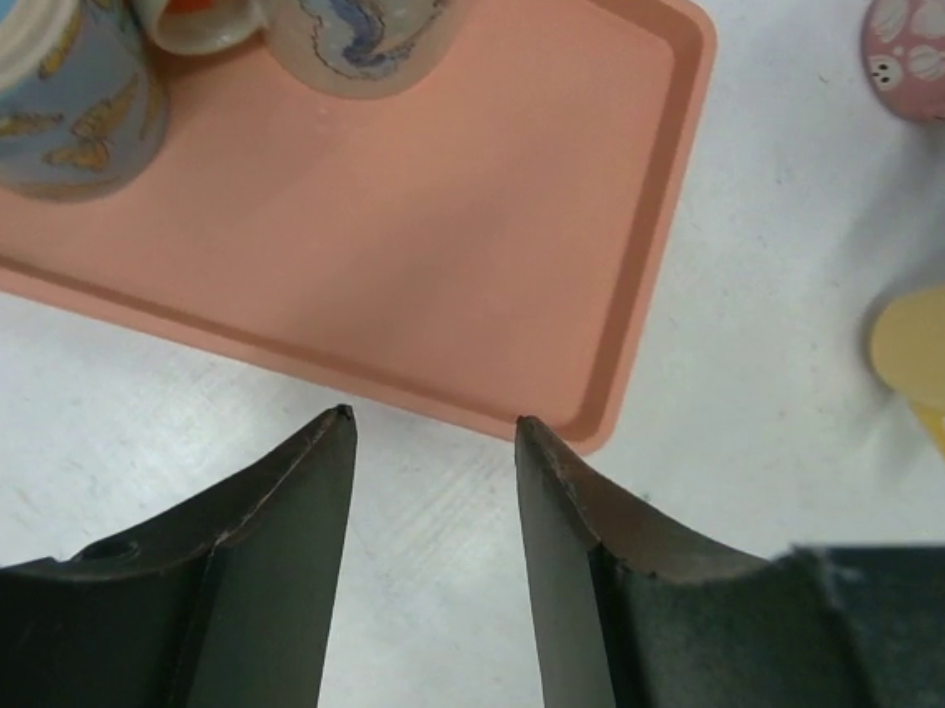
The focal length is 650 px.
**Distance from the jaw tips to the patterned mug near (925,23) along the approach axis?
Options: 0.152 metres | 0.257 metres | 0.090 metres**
0.257 metres

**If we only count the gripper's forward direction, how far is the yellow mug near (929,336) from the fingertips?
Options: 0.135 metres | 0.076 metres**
0.135 metres

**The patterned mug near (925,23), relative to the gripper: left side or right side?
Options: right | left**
right

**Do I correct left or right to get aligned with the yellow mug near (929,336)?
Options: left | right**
right

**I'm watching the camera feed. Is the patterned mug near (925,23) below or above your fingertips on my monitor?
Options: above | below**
above

